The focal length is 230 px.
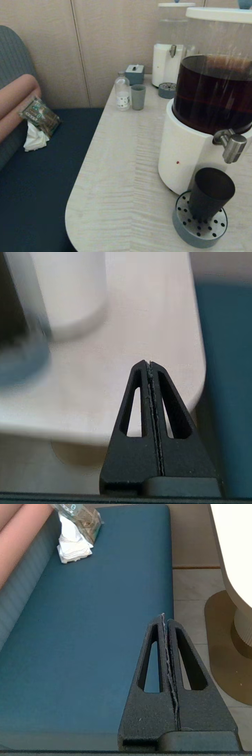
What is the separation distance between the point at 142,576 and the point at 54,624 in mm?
347

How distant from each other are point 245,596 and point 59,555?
792 millimetres

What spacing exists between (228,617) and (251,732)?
0.612 metres

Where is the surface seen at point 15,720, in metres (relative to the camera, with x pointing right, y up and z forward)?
(-0.262, -0.216, 0.564)

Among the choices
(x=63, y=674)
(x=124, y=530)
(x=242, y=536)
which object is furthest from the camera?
(x=124, y=530)

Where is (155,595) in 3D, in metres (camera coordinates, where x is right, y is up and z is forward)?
(0.099, 0.113, 0.758)

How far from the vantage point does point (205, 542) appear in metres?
1.449

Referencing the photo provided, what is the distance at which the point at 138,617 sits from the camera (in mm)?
706

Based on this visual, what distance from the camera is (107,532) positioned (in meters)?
1.069

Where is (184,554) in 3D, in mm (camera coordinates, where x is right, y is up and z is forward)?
(405, 515, 1556)

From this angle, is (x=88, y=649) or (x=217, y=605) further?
(x=217, y=605)

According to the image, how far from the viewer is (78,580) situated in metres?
0.870

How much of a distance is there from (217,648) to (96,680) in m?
0.779

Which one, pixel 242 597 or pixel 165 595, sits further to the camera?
pixel 165 595

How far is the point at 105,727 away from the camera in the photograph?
51.8cm

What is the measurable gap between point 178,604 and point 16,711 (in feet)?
3.665

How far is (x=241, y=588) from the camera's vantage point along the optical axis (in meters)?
0.334

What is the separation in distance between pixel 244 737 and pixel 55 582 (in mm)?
959

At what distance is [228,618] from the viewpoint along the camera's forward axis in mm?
1251

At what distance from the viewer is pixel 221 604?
132.5 centimetres

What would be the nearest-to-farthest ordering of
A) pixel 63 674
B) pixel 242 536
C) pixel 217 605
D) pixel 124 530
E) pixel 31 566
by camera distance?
pixel 242 536, pixel 63 674, pixel 31 566, pixel 124 530, pixel 217 605

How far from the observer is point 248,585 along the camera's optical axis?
0.337 m

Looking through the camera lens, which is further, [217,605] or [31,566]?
[217,605]
